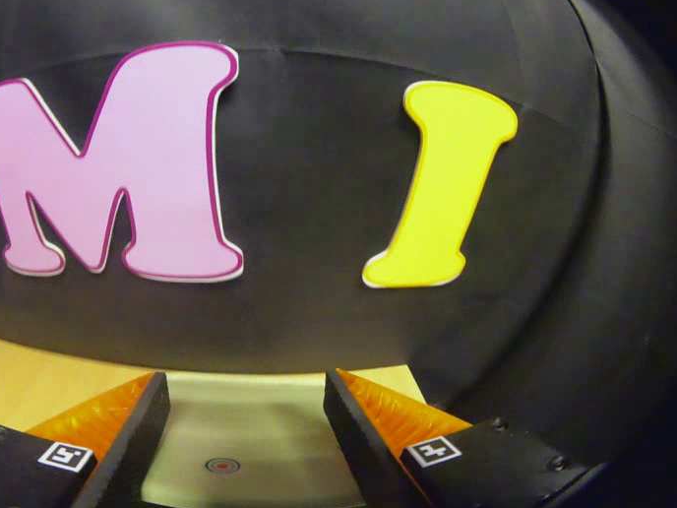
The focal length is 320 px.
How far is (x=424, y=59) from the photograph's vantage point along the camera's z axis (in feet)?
0.883

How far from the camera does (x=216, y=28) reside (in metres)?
0.207

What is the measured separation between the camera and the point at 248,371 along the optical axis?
520mm

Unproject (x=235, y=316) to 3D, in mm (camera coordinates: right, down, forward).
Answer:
(-138, 100, 417)

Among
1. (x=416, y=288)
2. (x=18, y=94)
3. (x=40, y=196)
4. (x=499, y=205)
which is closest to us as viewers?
(x=18, y=94)

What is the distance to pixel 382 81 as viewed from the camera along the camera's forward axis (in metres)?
0.275

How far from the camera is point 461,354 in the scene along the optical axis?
0.596m

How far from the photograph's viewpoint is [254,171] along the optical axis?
0.300 metres

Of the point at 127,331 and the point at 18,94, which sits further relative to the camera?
the point at 127,331

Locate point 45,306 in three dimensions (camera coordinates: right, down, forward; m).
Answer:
(-0.450, 0.104, 0.338)

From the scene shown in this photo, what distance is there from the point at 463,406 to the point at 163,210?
0.802 metres

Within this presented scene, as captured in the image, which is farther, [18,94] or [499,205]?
[499,205]

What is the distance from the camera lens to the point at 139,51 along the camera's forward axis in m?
0.195

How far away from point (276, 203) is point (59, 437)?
0.303m

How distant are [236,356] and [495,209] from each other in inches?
18.42

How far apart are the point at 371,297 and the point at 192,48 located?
1.317 feet

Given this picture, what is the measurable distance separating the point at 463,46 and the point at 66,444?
45.7 cm

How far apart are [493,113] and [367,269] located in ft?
0.906

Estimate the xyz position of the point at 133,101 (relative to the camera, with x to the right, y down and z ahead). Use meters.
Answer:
(-0.181, -0.167, 0.221)

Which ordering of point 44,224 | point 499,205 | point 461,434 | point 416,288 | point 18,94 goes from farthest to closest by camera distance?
point 416,288 → point 499,205 → point 44,224 → point 18,94 → point 461,434

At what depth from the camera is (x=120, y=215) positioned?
28.5 cm

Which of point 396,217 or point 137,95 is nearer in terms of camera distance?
point 137,95

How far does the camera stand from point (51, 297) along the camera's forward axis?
328 mm
